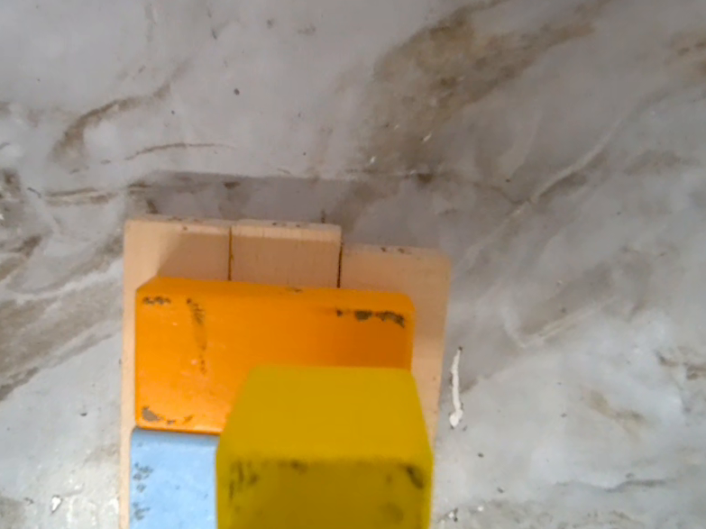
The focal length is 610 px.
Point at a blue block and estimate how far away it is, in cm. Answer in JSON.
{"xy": [169, 459], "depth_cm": 13.0}
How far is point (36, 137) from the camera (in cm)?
15.0
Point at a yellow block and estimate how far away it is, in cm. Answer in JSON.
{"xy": [320, 451], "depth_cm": 7.9}
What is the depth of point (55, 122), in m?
0.149
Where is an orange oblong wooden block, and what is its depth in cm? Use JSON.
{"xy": [212, 328], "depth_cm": 12.6}
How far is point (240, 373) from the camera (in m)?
0.127
